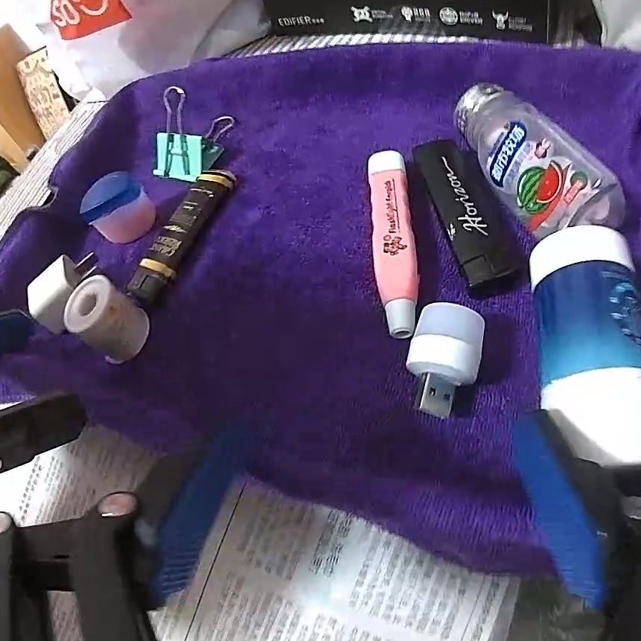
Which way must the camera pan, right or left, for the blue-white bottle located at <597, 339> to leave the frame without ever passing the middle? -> left
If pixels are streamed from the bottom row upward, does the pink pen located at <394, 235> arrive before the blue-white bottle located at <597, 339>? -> no
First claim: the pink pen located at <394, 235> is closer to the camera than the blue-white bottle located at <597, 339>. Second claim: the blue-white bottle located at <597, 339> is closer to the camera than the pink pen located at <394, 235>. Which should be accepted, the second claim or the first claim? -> the second claim
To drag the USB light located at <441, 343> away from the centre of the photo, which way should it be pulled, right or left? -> right
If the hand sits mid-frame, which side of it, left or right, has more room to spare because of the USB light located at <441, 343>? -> left
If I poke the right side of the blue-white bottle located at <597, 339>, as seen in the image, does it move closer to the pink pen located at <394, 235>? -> yes
